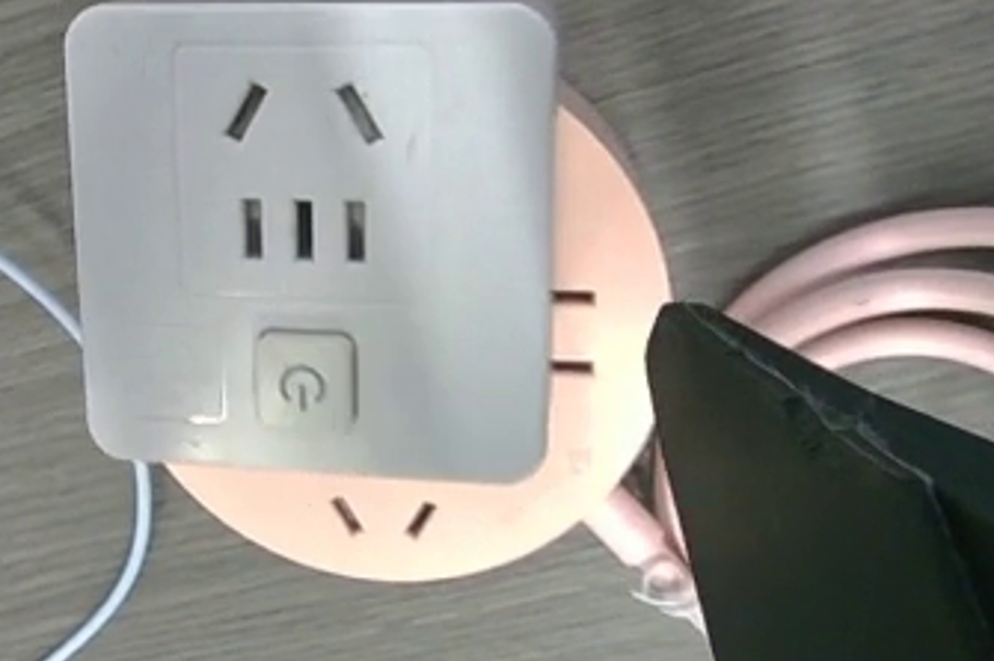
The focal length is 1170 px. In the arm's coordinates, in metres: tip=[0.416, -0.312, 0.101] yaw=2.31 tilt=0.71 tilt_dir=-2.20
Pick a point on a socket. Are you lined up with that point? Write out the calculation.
Socket: pixel (366, 529)
Where the gripper would land, going straight down: (312, 323)
Gap right in the image ≈ 0.000 m
Gap up in the image ≈ -0.057 m
Image right, in the arm's axes = (cos(yaw), sin(yaw)) = (cos(2.31), sin(2.31)) = (-0.674, 0.739)
Image up, in the arm's axes = (-sin(yaw), cos(yaw)) = (-0.739, -0.674)
Move = gap right × image right + gap up × image up = 0.000 × (-0.674, 0.739) + (-0.057) × (-0.739, -0.674) = (0.042, 0.038) m
Target = tip + move = (0.416, -0.312) + (0.042, 0.038) = (0.458, -0.274) m
Distance to move = √(0.042² + 0.038²) = 0.057 m
Lined up (within 0.02 m)? 0.057 ≥ 0.02, so no
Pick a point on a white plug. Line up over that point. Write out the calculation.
White plug: pixel (313, 167)
Where the gripper would land, going straight down: (312, 323)
Gap right in the image ≈ 0.002 m
Gap up in the image ≈ 0.021 m
Image right, in the arm's axes = (cos(yaw), sin(yaw)) = (cos(2.31), sin(2.31)) = (-0.674, 0.739)
Image up, in the arm's axes = (-sin(yaw), cos(yaw)) = (-0.739, -0.674)
Move = gap right × image right + gap up × image up = 0.002 × (-0.674, 0.739) + 0.021 × (-0.739, -0.674) = (-0.017, -0.013) m
Target = tip + move = (0.416, -0.312) + (-0.017, -0.013) = (0.399, -0.325) m
Distance to move = √((-0.017)² + (-0.013)²) = 0.021 m
Lined up to begin with (within 0.02 m)? 0.021 ≥ 0.02, so no
